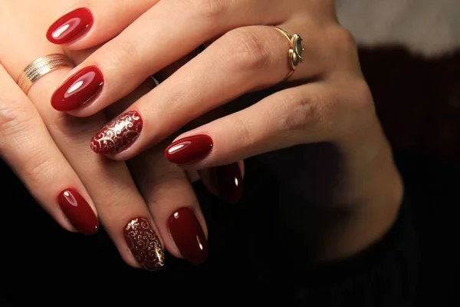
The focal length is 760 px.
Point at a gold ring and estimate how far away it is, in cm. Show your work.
Position in the image: (41, 69)
Opposite edges: (17, 83), (66, 56)
Apparent span = sqrt((66 - 17)^2 + (83 - 56)^2) = 56 px
Real span ≈ 1.9 cm
Distance from the camera = focal length * real span / apparent span = 760 * 1.9 / 56 = 25.8 cm
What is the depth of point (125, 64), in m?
0.246
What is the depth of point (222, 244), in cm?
35.7
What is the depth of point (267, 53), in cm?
25.9
